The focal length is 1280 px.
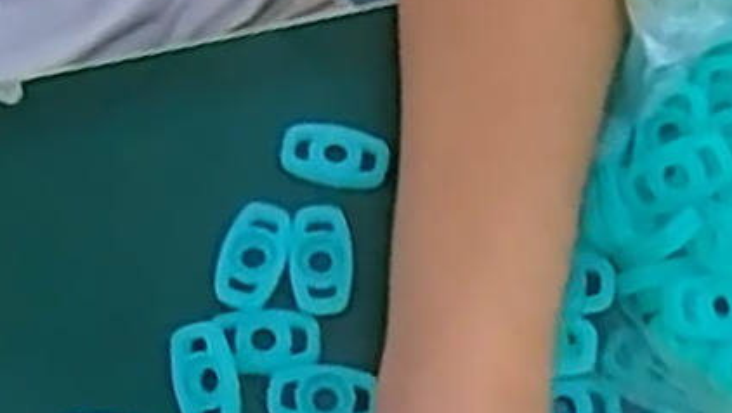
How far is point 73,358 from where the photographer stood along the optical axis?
1.481 ft

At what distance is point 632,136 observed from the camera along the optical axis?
0.369 m

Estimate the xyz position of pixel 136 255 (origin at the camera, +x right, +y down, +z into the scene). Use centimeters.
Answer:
(-8.5, 1.8, 46.8)

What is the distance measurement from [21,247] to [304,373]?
0.143 m

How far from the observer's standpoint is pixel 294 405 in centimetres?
35.8

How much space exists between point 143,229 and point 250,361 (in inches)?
4.89

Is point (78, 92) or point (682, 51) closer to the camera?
point (682, 51)

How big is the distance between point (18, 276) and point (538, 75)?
0.689ft

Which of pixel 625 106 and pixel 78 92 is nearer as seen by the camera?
pixel 625 106

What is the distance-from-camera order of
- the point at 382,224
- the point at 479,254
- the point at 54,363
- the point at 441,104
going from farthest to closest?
the point at 54,363 → the point at 382,224 → the point at 441,104 → the point at 479,254

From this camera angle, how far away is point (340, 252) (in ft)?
1.229

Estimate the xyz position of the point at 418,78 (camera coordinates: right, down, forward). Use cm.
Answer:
(1.5, -3.6, 36.0)

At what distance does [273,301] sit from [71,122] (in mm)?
139

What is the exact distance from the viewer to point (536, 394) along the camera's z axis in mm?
303

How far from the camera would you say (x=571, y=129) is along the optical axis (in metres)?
0.339

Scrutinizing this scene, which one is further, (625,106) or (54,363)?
(54,363)

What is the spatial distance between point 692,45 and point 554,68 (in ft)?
0.132

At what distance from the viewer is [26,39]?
44.8 cm

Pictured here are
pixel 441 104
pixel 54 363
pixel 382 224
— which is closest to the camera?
pixel 441 104

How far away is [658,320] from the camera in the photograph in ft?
1.170

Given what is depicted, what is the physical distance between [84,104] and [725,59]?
9.05 inches

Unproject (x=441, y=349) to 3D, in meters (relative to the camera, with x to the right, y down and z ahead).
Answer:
(0.018, 0.034, 0.304)

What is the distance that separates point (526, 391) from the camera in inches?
11.84
